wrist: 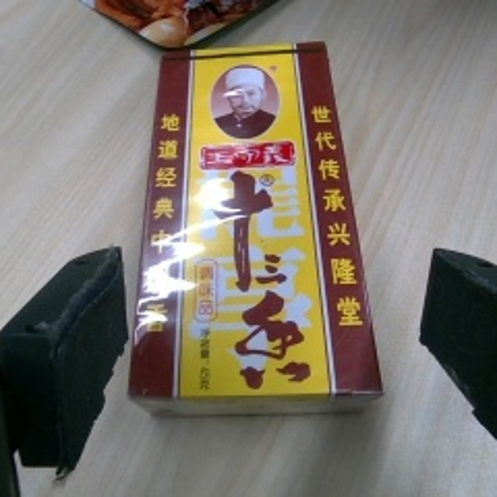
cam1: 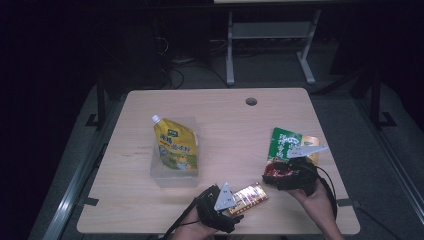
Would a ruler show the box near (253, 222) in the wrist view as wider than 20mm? Yes
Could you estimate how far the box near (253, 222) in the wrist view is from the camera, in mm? 122
